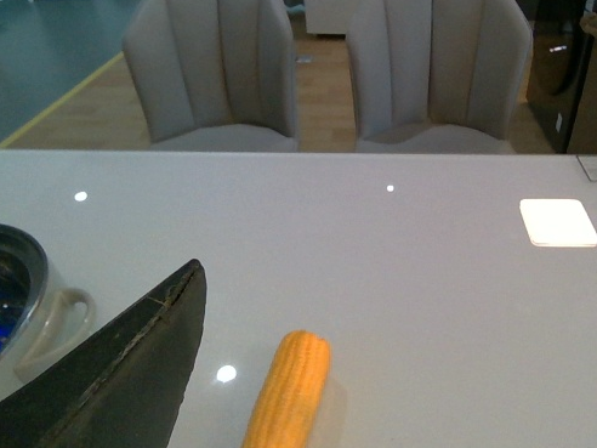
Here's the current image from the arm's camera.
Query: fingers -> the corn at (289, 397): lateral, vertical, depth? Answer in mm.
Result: 68 mm left, 278 mm down, 166 mm forward
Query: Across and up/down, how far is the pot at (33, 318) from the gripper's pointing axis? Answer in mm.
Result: 256 mm left, 204 mm down
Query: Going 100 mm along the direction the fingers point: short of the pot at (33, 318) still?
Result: yes
